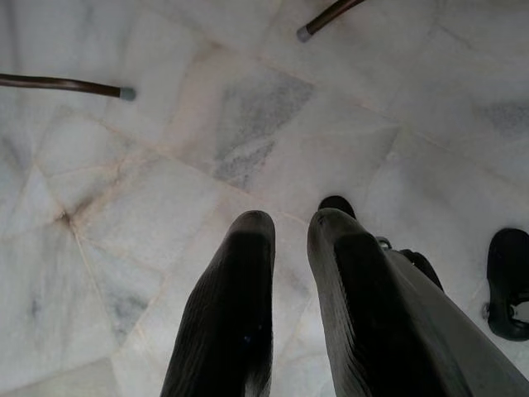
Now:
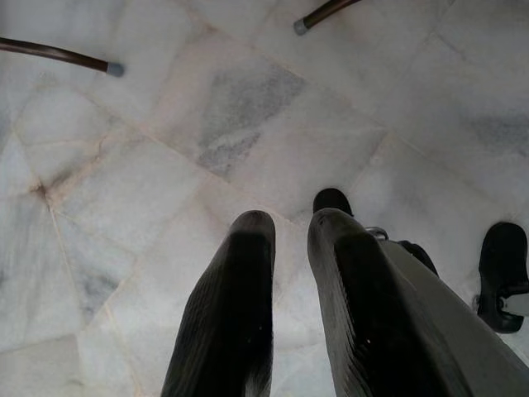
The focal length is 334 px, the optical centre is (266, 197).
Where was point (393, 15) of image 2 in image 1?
[393, 12]
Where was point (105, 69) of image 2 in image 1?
[117, 94]
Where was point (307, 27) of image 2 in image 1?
[311, 34]
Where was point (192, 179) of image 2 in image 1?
[211, 193]
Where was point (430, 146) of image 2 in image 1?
[445, 137]
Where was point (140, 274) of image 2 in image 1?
[169, 291]
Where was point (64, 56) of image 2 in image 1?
[78, 86]
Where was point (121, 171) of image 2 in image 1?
[141, 192]
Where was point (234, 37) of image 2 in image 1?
[239, 51]
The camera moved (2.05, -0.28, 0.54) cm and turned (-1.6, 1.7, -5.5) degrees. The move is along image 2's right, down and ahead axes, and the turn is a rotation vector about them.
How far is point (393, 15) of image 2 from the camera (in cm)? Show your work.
Same point in image 1: (393, 12)
Lens distortion: small
With the camera's turn undone = (393, 12) rotated by (1.6, -1.7, 5.5) degrees = (401, 15)
Shift in x = 401 − 393 = 8 px, too small to triangulate
Depth ≈ 65.0 cm
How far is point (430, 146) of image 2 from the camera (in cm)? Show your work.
Same point in image 1: (445, 137)
Lens distortion: small
With the camera's turn undone = (445, 137) rotated by (1.6, -1.7, 5.5) degrees = (439, 145)
Shift in x = 439 − 430 = 9 px, too small to triangulate
Depth ≈ 63.6 cm
